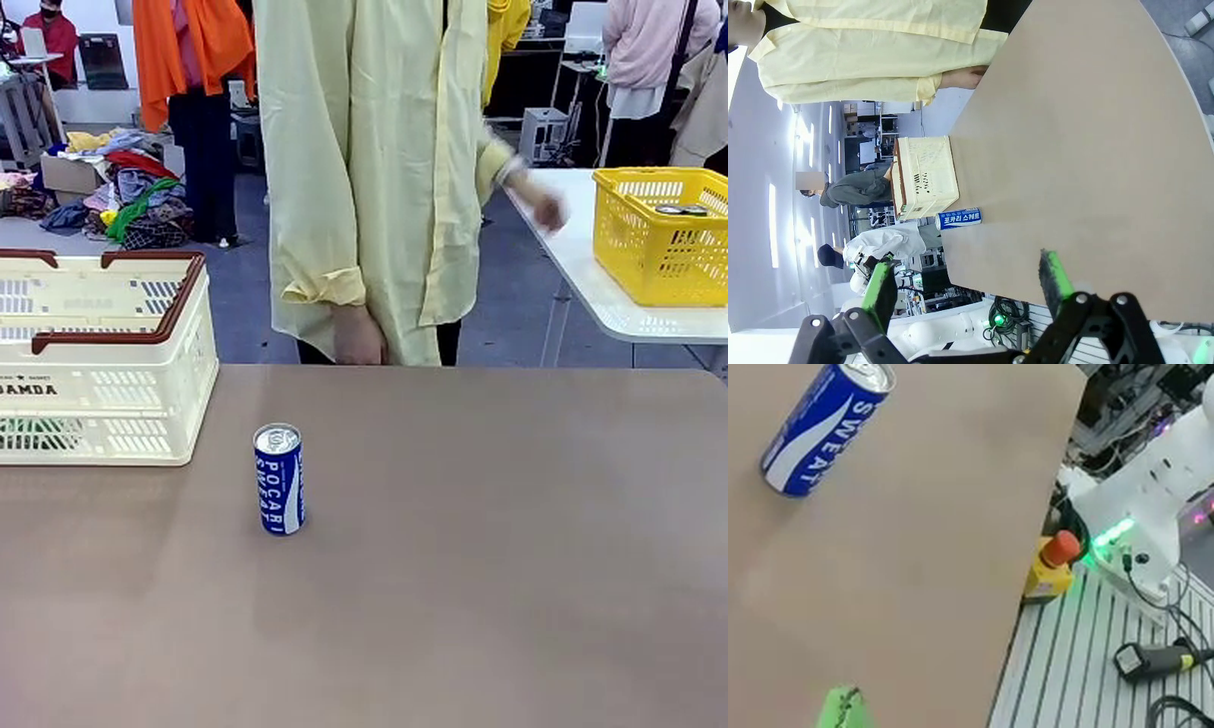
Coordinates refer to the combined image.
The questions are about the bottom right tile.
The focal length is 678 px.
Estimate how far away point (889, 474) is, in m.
0.645
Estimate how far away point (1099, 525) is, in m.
1.052
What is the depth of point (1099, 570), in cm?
104.1
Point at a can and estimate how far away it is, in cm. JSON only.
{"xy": [824, 421], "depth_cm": 48.7}
